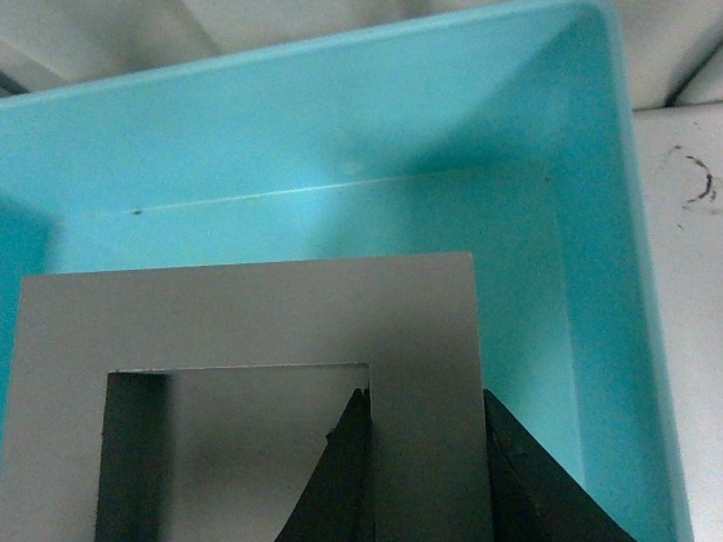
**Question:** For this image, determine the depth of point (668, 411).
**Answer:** 12.6 cm

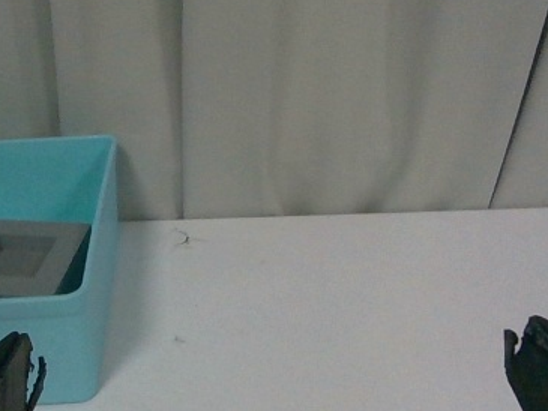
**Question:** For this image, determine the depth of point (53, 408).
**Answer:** 40.2 cm

